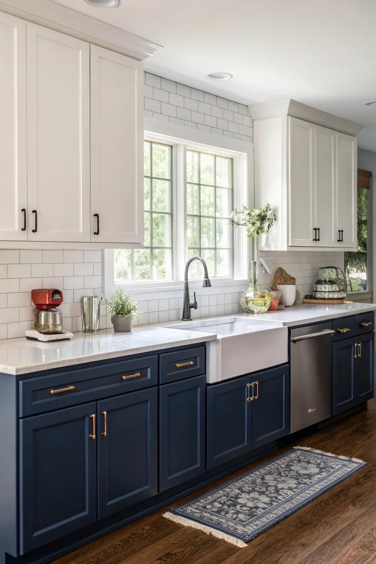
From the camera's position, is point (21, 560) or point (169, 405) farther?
point (169, 405)

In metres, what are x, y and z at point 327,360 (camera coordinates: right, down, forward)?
(1.11, 0.62, 4.32)

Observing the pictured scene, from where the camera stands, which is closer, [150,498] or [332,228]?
[150,498]

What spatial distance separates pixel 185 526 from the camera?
2.78 meters

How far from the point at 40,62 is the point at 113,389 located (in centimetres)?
164

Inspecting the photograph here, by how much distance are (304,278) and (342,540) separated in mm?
3052

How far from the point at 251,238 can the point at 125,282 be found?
142 cm

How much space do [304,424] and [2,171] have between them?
9.26 feet

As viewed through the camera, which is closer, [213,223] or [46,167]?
[46,167]

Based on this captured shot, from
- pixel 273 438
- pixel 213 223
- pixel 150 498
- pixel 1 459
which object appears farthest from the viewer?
pixel 213 223

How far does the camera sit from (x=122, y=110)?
3.10 m

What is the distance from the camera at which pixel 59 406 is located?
238 centimetres

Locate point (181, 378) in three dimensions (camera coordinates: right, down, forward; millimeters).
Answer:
(-36, 535, 3018)

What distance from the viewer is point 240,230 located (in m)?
4.68

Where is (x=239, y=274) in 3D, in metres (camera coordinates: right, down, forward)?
(0.45, -0.06, 4.69)

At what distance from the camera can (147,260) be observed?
13.0 feet

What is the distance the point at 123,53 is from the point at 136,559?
2653 mm

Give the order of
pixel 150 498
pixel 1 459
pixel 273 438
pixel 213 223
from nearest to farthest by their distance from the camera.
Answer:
pixel 1 459 → pixel 150 498 → pixel 273 438 → pixel 213 223

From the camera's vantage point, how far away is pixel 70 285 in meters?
3.30

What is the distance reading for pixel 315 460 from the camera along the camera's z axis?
12.1 feet

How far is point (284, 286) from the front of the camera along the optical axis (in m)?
4.91

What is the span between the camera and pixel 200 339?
122 inches

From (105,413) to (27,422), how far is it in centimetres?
42
